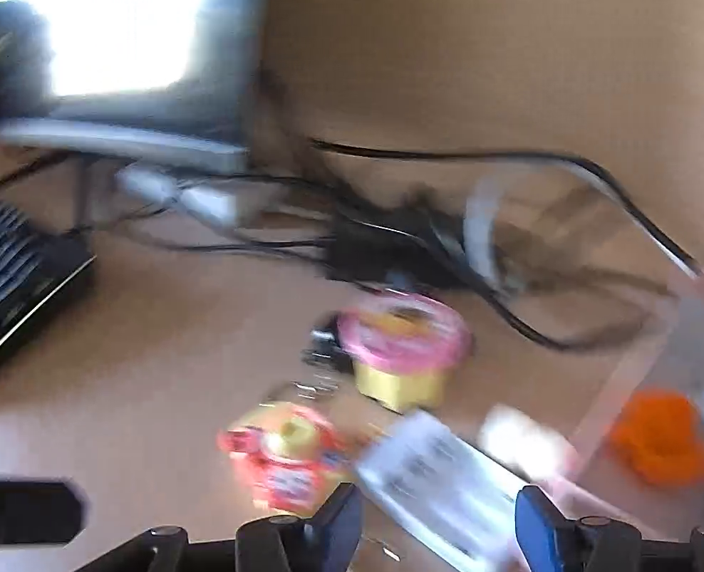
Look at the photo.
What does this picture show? It shows a cluttered desk with tangled black cables, part of a screen and keyboard, and a few small colourful objects near a gripper.
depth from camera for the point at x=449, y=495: approximately 200 millimeters
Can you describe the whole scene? A brown desktop holds a bright screen at the upper left, part of a dark keyboard below it, and a tangle of black cables running across the back. In the middle are a pink and yellow trinket, a red and yellow one, and a white item with dark markings. Dark gripper parts show along the bottom edge, and a bright orange object sits at the right.
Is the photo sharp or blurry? It is quite blurry, as if the camera was moving.
